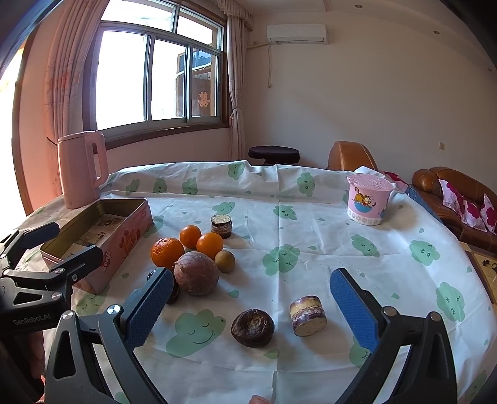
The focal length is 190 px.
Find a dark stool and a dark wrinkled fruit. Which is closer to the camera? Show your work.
Dark stool: at (273, 154), depth ≈ 199.7 cm
Dark wrinkled fruit: at (252, 328), depth ≈ 14.2 cm
Depths: 14.2 < 199.7
Closer to the camera: dark wrinkled fruit
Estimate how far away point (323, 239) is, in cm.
29.4
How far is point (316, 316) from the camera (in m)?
0.14
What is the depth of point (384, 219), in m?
0.34
